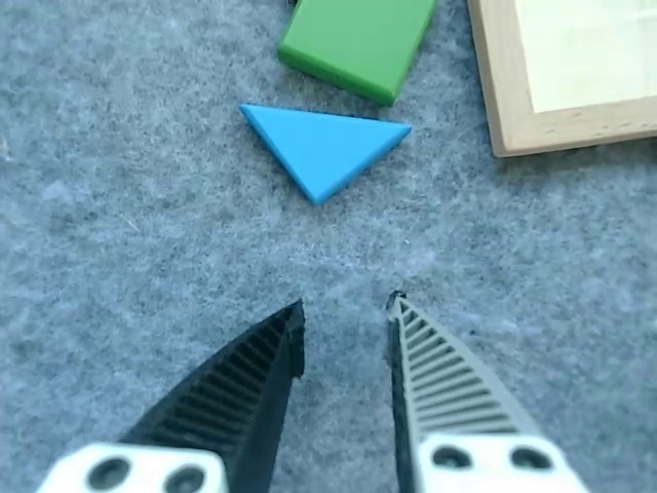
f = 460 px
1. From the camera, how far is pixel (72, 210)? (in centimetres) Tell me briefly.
Measured from the camera, pixel (72, 210) is 12.8 centimetres away.
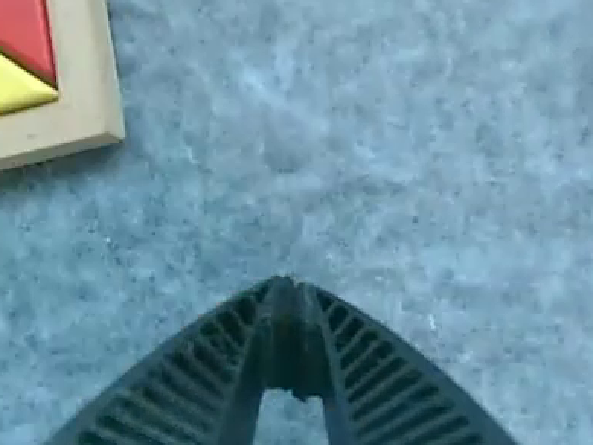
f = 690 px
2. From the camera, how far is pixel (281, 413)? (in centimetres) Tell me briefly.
Measured from the camera, pixel (281, 413) is 13.6 centimetres away.
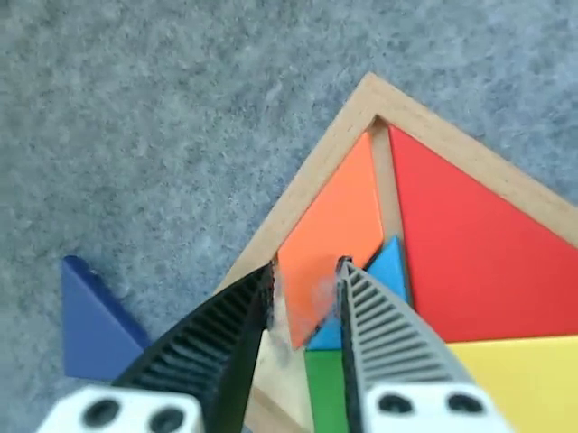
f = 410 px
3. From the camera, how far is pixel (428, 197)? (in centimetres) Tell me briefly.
Measured from the camera, pixel (428, 197) is 12.3 centimetres away.
